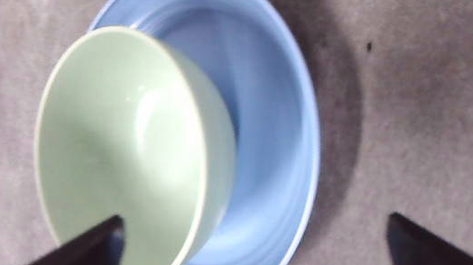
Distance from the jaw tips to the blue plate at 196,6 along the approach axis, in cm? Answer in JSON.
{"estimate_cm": 15.6}
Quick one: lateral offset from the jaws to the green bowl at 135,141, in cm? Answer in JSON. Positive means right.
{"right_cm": -8.1}
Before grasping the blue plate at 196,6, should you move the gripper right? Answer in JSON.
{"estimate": false}
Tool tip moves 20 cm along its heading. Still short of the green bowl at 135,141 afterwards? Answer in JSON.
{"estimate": false}
